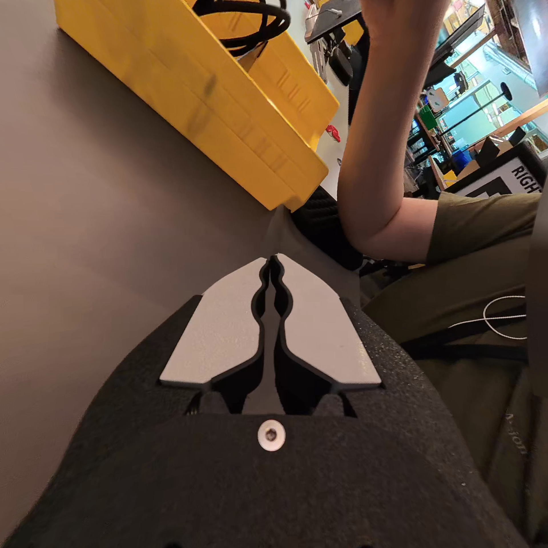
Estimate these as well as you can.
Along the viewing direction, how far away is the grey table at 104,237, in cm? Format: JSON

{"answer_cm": 17.6}

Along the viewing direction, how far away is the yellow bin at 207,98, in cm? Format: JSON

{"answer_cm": 22.2}

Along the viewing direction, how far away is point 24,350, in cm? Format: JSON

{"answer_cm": 12.9}

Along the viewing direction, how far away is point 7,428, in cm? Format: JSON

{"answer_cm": 11.7}

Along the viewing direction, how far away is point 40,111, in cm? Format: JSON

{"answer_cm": 17.8}

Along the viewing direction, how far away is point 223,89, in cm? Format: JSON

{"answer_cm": 21.3}

